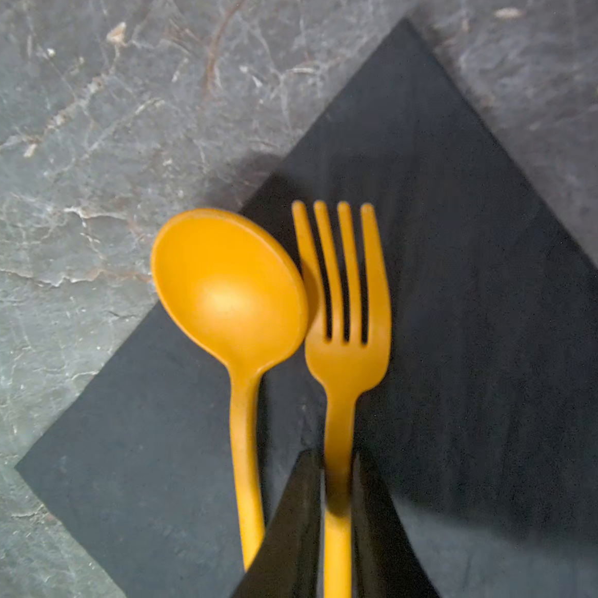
> Is the black paper napkin at pixel column 519, row 356 less or more of a hazard to an arm working on the right side of the view than to one on the left?
More.
> Which side border of the image, right or left, has less space between it and the black paper napkin at pixel column 519, row 356?
Right.
